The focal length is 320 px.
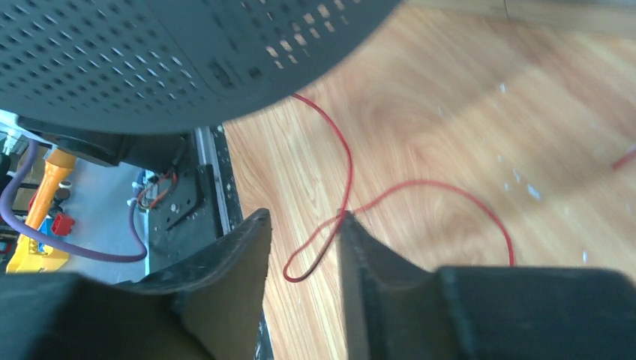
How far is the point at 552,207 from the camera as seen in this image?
0.550ft

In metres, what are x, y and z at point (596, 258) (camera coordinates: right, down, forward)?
(0.134, 0.038, 0.151)

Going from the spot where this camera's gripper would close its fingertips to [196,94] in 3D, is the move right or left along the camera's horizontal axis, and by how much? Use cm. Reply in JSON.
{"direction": "left", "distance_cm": 3.3}

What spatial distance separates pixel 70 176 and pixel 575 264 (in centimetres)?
83.2

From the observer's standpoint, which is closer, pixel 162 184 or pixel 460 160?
pixel 460 160

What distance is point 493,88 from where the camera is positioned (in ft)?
0.672

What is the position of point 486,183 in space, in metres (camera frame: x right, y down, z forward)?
(0.102, 0.003, 0.191)

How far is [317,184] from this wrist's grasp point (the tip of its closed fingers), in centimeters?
12.2

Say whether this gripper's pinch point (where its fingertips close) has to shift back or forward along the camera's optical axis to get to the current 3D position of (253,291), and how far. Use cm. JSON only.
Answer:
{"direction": "back", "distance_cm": 4.5}

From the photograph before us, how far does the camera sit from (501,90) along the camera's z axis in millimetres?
202

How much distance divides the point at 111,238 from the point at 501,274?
54.8cm

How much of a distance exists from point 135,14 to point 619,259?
8.39 inches

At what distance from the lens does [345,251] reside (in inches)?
4.05

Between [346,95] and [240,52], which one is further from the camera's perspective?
[346,95]

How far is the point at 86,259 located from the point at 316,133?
0.453 meters

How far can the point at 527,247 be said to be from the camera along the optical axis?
0.555 feet

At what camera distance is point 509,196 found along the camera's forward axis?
0.595 ft

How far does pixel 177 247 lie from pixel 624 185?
37.3 cm

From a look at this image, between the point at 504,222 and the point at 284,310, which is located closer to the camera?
the point at 504,222

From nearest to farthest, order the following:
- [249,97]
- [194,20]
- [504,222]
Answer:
[194,20], [249,97], [504,222]

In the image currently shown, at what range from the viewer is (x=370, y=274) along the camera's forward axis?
0.073m

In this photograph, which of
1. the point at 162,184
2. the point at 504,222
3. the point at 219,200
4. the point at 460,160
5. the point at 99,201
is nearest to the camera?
the point at 504,222

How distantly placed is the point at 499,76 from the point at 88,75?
21.9 centimetres

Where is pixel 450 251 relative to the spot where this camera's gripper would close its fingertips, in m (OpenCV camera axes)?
(0.087, 0.026, 0.043)

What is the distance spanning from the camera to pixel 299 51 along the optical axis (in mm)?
94

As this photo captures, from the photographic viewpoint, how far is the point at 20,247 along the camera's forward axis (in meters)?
0.627

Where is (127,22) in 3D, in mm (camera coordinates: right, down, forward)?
(-50, -41, 85)
